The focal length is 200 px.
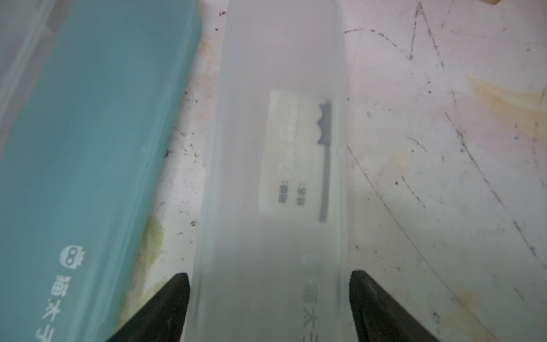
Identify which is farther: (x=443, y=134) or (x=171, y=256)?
(x=443, y=134)

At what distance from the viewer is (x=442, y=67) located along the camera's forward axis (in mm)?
146

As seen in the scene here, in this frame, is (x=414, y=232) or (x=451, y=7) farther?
(x=451, y=7)

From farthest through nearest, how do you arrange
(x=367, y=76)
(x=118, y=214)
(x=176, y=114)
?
(x=367, y=76), (x=176, y=114), (x=118, y=214)

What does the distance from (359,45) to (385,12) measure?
3.7 cm

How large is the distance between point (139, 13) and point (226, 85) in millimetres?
67

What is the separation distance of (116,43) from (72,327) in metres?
0.140

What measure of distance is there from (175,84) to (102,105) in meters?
0.041

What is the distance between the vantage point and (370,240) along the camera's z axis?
0.118 m

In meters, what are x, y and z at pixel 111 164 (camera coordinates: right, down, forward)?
(-0.085, -0.003, 0.101)

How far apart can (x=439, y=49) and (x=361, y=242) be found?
14.4 centimetres

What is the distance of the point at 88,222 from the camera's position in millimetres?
94

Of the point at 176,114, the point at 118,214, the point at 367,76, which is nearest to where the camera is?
the point at 118,214

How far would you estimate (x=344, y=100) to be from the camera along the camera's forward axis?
0.445 ft

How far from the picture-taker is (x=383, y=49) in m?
0.146

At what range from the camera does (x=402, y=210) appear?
0.404 feet

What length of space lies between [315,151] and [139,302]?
12.6 centimetres

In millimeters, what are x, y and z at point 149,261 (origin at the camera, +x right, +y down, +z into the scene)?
(-69, 46, 108)

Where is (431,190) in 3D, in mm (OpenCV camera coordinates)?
(98, 11, 127)

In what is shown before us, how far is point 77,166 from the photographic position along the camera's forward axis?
100 millimetres

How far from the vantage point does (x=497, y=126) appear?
0.139 meters

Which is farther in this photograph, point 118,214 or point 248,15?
point 248,15

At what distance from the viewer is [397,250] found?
0.118 m
